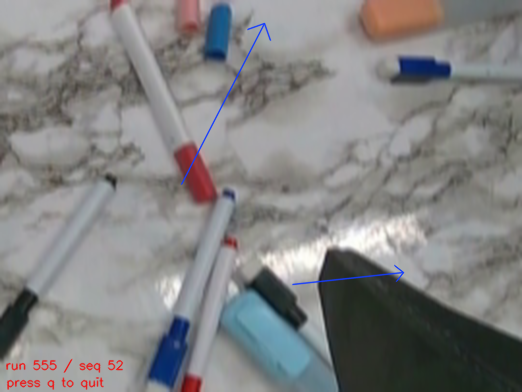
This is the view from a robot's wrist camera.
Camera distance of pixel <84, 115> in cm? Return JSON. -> {"estimate_cm": 38.9}
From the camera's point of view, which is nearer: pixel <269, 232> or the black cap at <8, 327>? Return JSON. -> {"estimate": "black cap at <8, 327>"}
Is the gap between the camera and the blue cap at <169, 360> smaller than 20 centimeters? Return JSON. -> {"estimate": false}
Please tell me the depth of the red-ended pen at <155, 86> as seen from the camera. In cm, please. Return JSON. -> {"estimate_cm": 39.6}
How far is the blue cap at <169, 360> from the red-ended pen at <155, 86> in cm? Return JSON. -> {"estimate_cm": 14.2}
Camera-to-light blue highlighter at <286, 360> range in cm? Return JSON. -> {"estimate_cm": 36.8}
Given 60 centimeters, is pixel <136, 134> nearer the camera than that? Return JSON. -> {"estimate": true}
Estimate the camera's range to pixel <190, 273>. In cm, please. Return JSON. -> {"estimate_cm": 37.7}
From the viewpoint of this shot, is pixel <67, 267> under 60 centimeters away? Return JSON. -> {"estimate": true}
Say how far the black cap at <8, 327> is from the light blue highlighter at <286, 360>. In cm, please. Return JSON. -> {"estimate_cm": 13.2}
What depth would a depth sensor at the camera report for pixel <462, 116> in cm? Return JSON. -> {"estimate_cm": 45.6}
